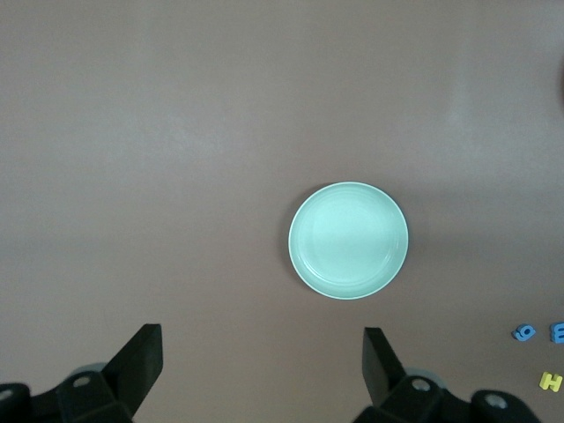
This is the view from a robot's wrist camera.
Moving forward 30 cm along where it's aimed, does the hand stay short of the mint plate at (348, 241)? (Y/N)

Y

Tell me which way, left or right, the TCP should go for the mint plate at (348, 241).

right

